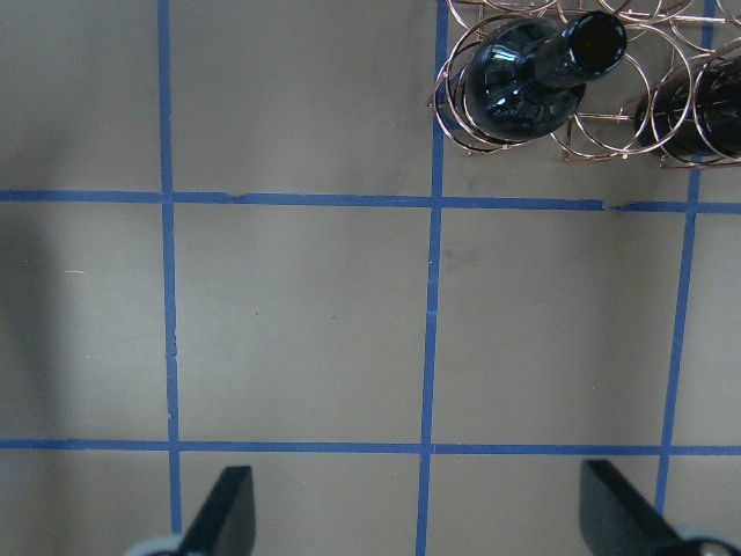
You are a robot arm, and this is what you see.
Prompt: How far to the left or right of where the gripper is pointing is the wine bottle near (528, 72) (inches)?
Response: Right: 2.8 in

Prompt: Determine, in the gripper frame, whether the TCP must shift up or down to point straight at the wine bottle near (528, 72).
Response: Up

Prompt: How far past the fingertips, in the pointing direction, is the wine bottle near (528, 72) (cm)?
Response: 14.0 cm

